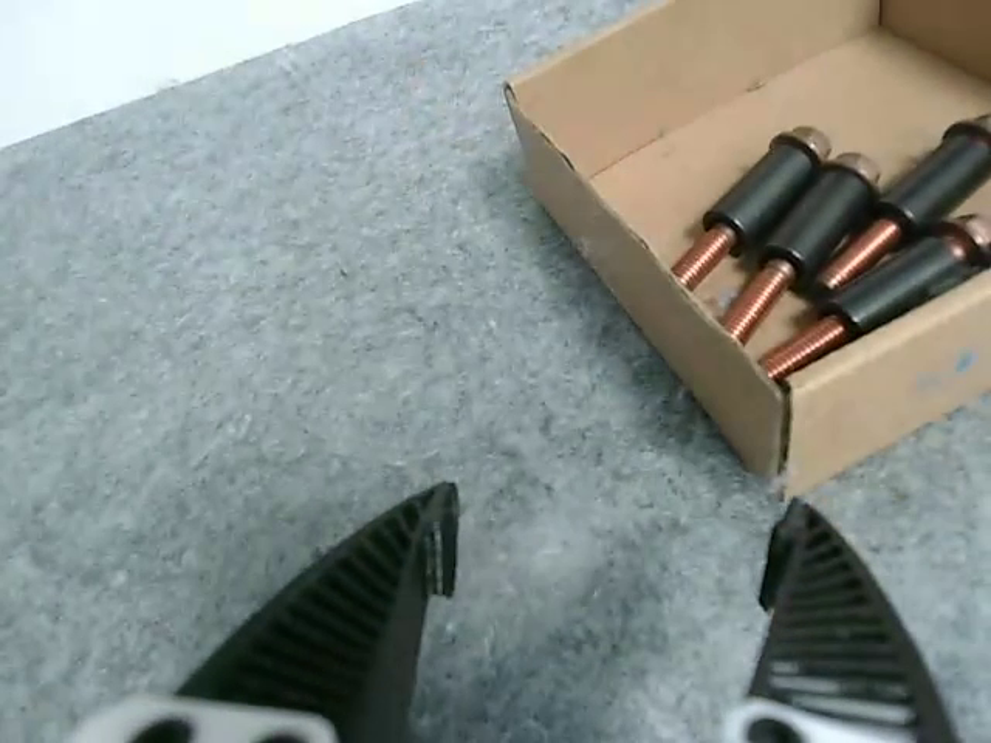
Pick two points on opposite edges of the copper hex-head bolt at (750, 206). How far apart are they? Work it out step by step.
Actual span ≈ 1.7 cm
Edge pixels: (730, 188), (772, 226)
Span in the image = √((772 - 730)² + (226 - 188)²) = 57 px
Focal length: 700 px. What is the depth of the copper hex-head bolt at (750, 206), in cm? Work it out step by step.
Depth = focal length × actual span / span in the image = 700 × 1.7 / 57 = 20.9 cm
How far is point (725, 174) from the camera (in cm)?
24.3
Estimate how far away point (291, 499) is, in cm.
21.7
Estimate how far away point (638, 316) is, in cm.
20.9
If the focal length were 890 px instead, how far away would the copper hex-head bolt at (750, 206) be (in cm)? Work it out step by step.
Depth = focal length × actual span / span in the image = 890 × 1.7 / 57 = 26.5 cm
